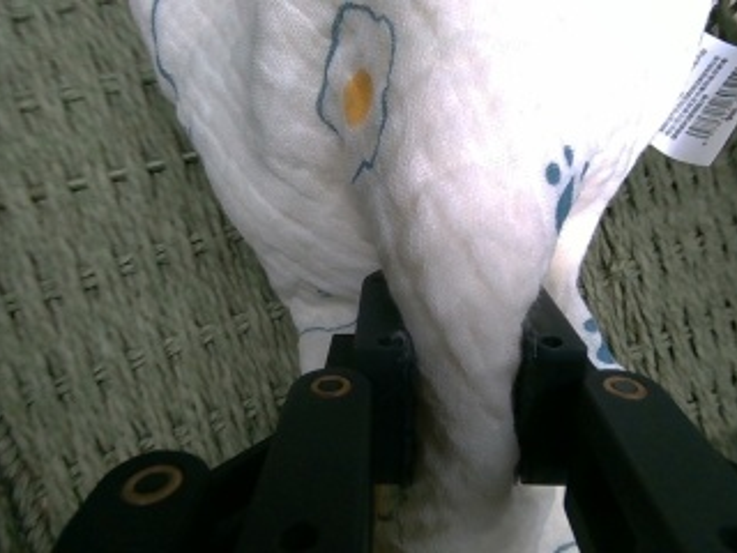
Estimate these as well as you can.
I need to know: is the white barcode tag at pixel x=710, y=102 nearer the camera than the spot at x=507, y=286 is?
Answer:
no
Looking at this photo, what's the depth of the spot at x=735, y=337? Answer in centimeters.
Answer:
17.2 cm, roughly.
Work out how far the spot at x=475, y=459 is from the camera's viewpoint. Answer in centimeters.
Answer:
7.8 cm or so.
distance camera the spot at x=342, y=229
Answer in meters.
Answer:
Around 0.095 m.
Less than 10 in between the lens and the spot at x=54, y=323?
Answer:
yes
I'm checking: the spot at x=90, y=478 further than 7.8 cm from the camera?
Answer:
yes
